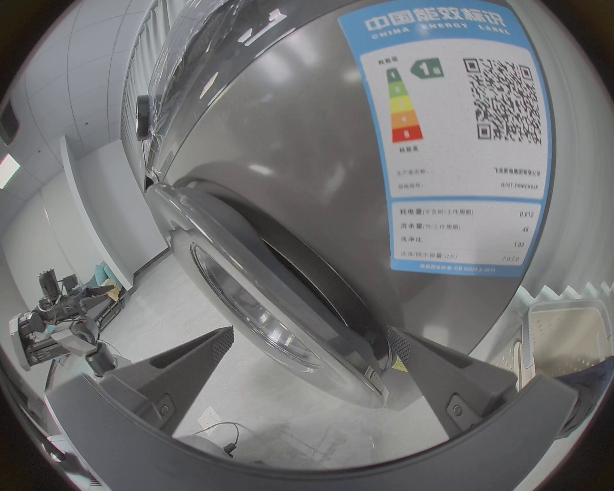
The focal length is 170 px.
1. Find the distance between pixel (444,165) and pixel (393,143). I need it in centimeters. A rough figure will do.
2 cm
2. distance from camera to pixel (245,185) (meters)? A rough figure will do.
0.10 m
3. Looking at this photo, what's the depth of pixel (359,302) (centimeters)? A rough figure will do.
11 cm
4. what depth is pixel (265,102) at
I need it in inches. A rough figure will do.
2 in
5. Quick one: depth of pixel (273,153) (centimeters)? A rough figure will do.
7 cm
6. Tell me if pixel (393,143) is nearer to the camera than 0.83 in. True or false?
false
